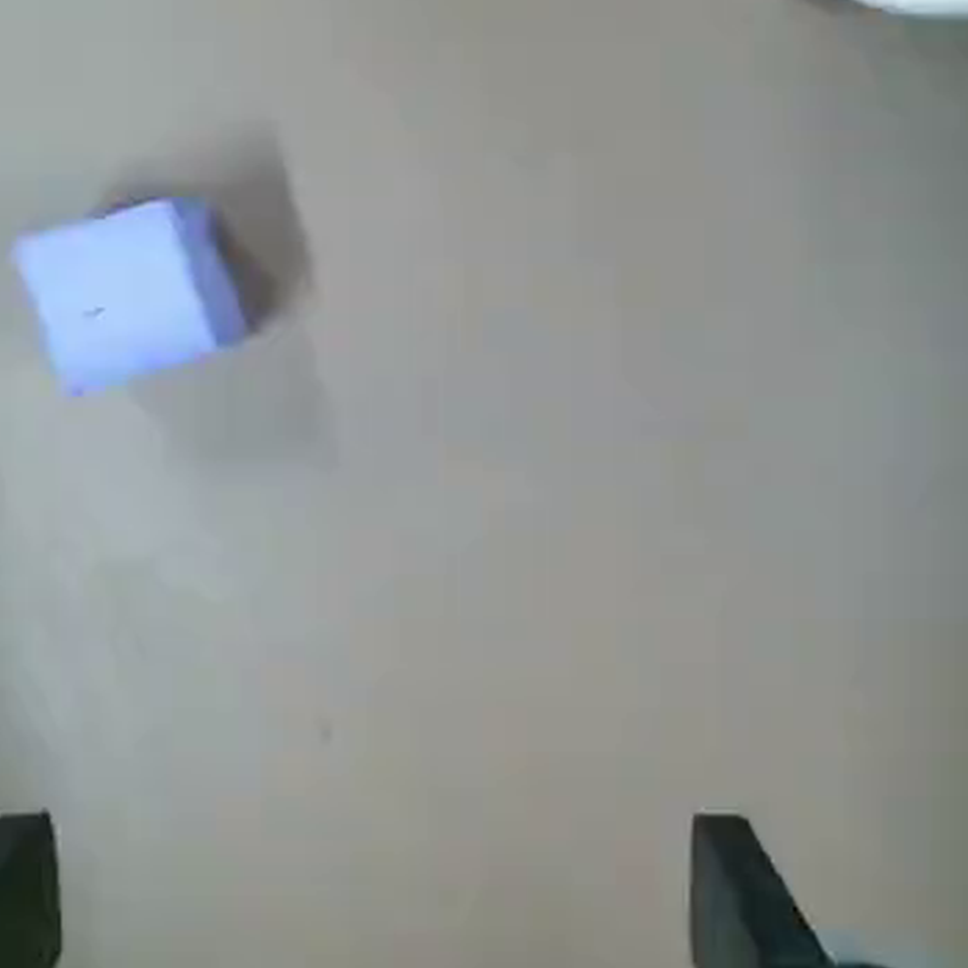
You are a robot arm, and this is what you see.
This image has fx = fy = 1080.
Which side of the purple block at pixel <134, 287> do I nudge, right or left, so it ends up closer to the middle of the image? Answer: left
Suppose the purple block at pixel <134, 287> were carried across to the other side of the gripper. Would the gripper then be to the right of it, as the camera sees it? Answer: no
